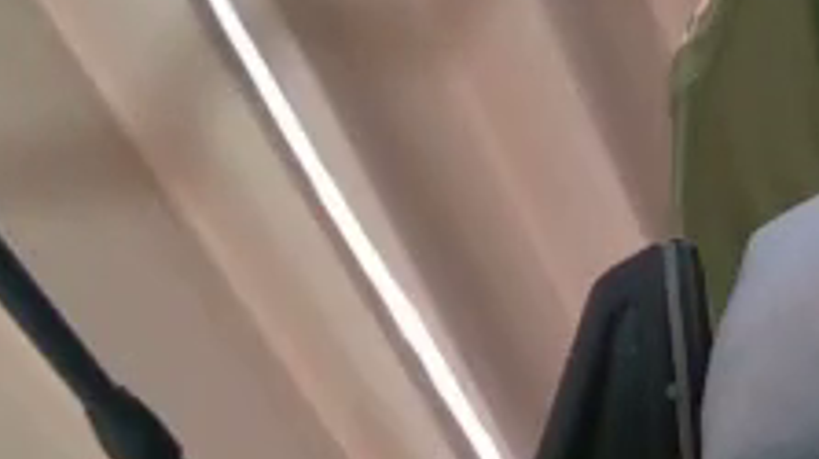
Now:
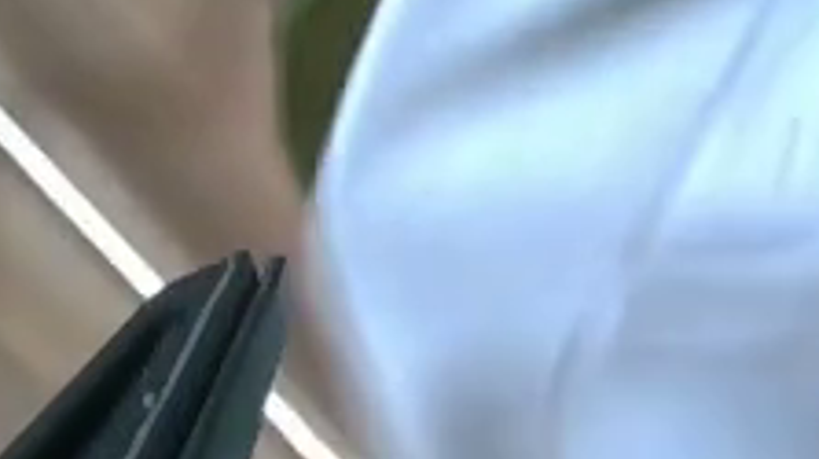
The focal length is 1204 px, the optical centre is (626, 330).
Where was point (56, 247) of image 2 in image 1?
[262, 158]
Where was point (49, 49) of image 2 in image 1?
out of view
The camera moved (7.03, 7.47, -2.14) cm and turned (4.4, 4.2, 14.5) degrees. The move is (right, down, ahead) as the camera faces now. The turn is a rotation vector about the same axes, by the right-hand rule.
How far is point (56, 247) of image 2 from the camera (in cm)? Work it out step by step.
In image 1: (262, 158)
Lens distortion: small
Corrected for the turn = (262, 158) rotated by (-4.4, -4.2, -14.5) degrees = (146, 357)
Disparity in y = 357 − 247 = 110 px
Pixels from centre = 357 − 330 = 27 px
Depth = (focal length × move down − pixels from centre × move ahead) / disparity = (1204 × 7.47 − 27 × (-2.14)) / 110 = (8993.88 − (-57.78)) / 110 = 9051.66 / 110 = 82.3 cm
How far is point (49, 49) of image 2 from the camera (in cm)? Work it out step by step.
In image 1: out of view, so can't triangulate
Depth by eye ≈ 77.0 cm
